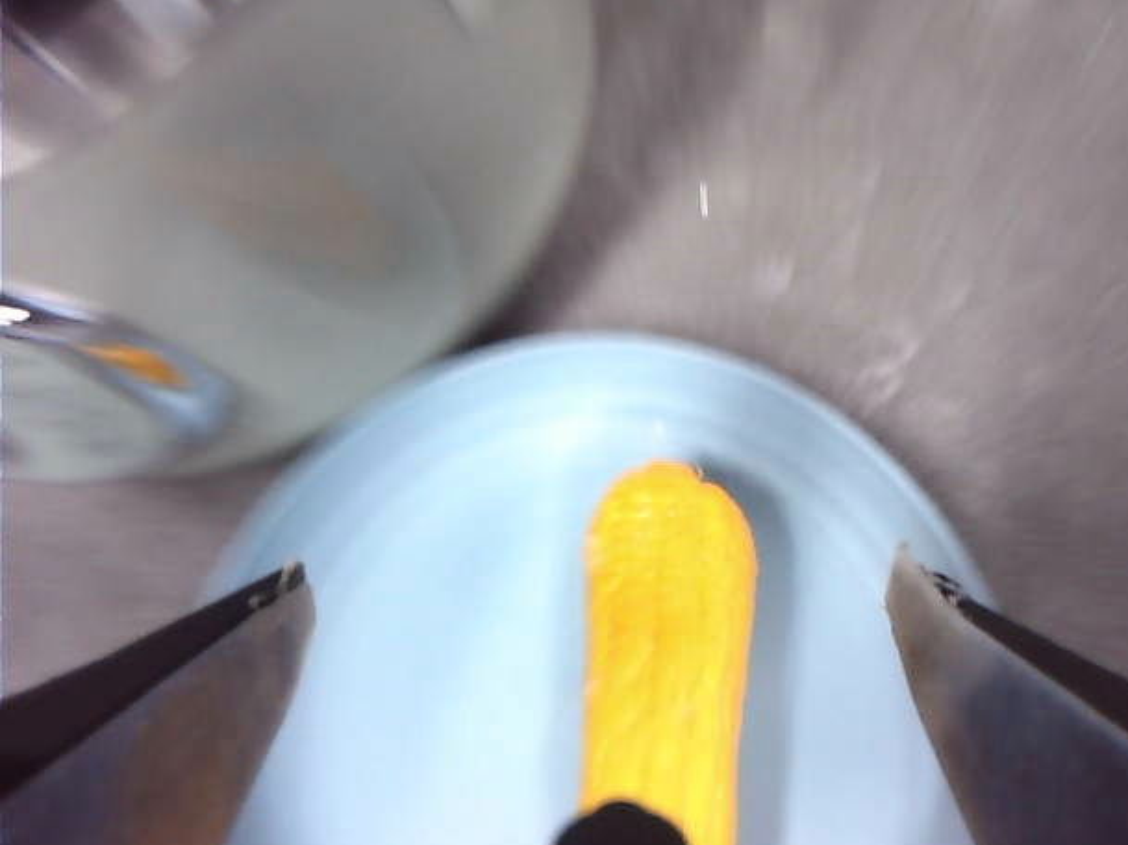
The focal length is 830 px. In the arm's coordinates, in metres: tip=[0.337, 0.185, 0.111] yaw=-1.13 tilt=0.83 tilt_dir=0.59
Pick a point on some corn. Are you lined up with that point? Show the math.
Corn: pixel (667, 630)
Spot straight below the gripper: (647, 654)
Gap right in the picture ≈ 0.005 m
Gap up in the picture ≈ 0.004 m
Picture right, in the arm's axes = (cos(yaw), sin(yaw)) = (cos(-1.13), sin(-1.13)) = (0.427, -0.904)
Picture up, in the arm's axes = (-sin(yaw), cos(yaw)) = (0.904, 0.427)
Move = gap right · picture right + gap up · picture up = 0.005 · (0.427, -0.904) + 0.004 · (0.904, 0.427) = (0.006, -0.003) m
Target = tip + move = (0.337, 0.185) + (0.006, -0.003) = (0.343, 0.182) m
Length of the move = √(0.006² + (-0.003)²) = 0.007 m
Lined up (within 0.02 m)? 0.007 < 0.02, so yes
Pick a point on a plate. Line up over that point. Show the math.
Plate: pixel (426, 597)
Spot straight below the gripper: (647, 654)
Gap right in the picture ≈ -0.065 m
Gap up in the picture ≈ 0.023 m
Picture right, in the arm's axes = (cos(yaw), sin(yaw)) = (cos(-1.13), sin(-1.13)) = (0.427, -0.904)
Picture up, in the arm's axes = (-sin(yaw), cos(yaw)) = (0.904, 0.427)
Move = gap right · picture right + gap up · picture up = -0.065 · (0.427, -0.904) + 0.023 · (0.904, 0.427) = (-0.007, 0.069) m
Target = tip + move = (0.337, 0.185) + (-0.007, 0.069) = (0.330, 0.254) m
Length of the move = √((-0.007)² + 0.069²) = 0.069 m
Lined up before the move (within 0.02 m)? 0.069 ≥ 0.02, so no
